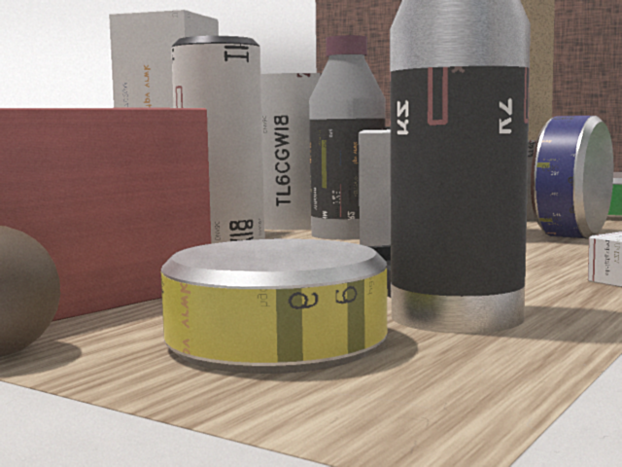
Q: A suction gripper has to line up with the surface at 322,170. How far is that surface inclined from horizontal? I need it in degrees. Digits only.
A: 90
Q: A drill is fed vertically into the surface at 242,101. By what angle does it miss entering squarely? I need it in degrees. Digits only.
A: 90
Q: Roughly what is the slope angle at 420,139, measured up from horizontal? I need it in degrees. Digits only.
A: 90
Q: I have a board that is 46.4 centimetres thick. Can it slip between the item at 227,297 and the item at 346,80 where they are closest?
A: no
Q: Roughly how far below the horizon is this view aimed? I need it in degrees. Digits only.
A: 8
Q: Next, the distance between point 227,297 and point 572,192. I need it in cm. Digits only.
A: 33.4
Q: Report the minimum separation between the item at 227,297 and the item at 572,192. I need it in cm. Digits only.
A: 24.9
